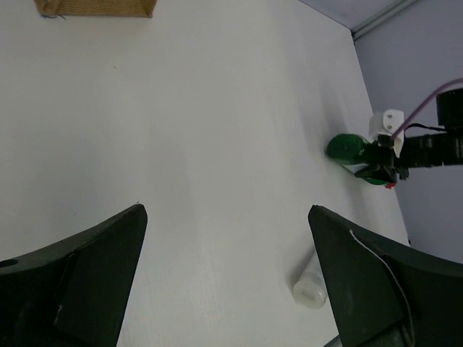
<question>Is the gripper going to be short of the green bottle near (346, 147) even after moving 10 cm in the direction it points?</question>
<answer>yes</answer>
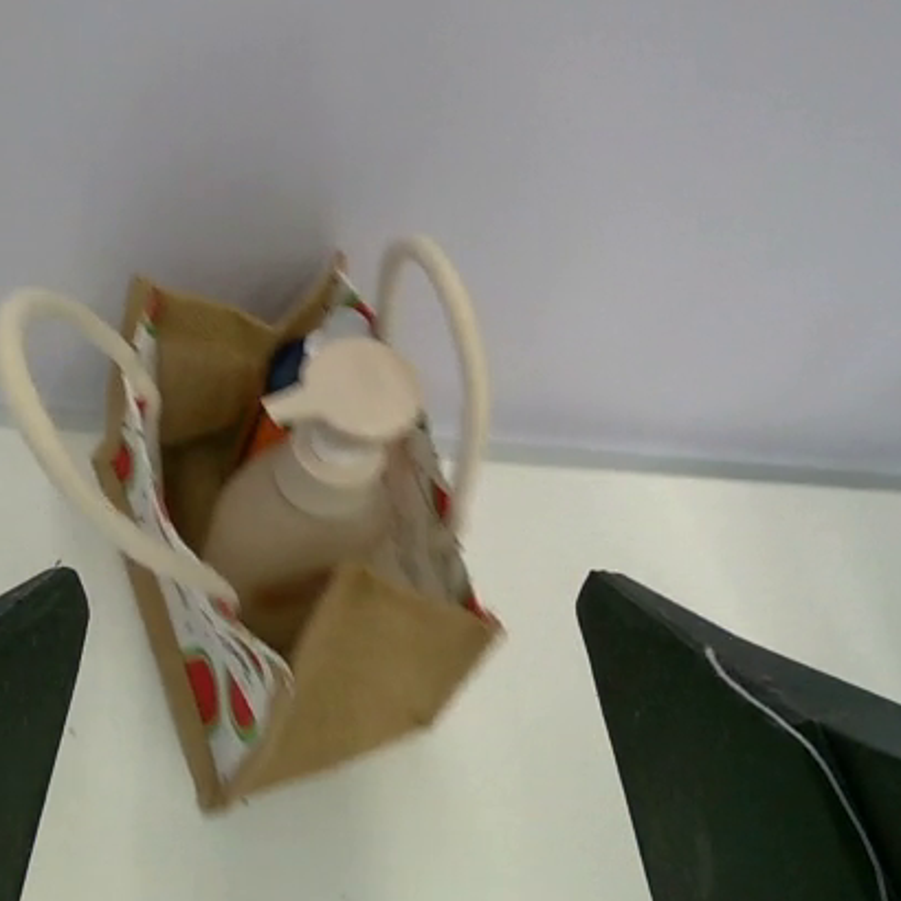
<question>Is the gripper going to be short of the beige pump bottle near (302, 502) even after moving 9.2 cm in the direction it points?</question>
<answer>yes</answer>
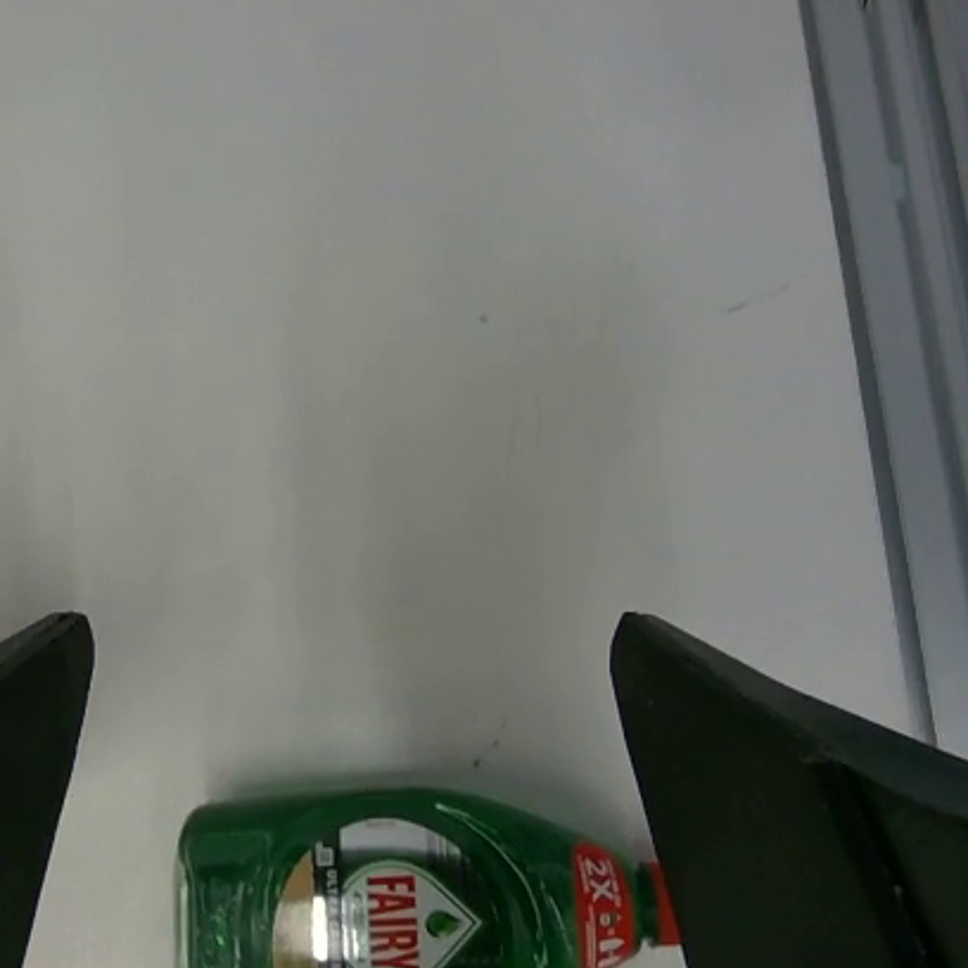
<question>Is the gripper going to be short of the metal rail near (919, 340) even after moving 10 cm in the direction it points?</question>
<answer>yes</answer>
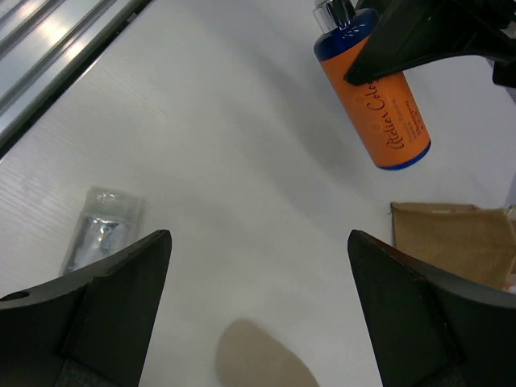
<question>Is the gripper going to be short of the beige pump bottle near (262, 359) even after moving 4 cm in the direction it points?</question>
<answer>no</answer>
